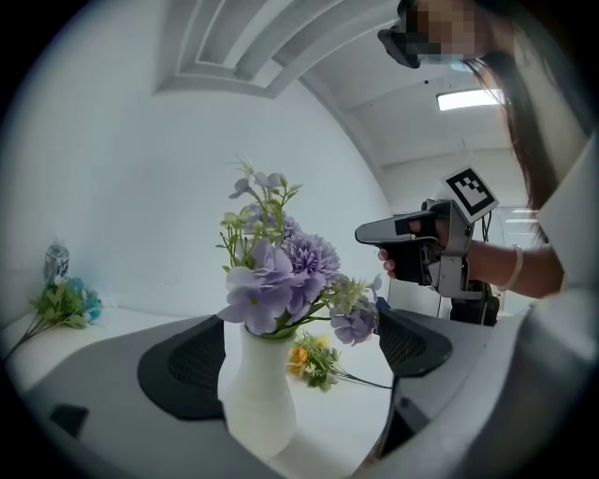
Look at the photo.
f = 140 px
[request] Where along the depth axis is the spot at (x=403, y=127), counting from the camera? Say it as you would aloud.
[reply] one hundred sixty-three centimetres
[request] nearer the camera? the spot at (x=381, y=120) or the spot at (x=379, y=230)
[reply] the spot at (x=379, y=230)
[request] Compute the depth of the spot at (x=312, y=180) in camera coordinates. Say it as you would aloud.
[reply] ninety centimetres
[request] distance camera the spot at (x=303, y=202)
Say it as you would aloud.
[reply] eighty-four centimetres
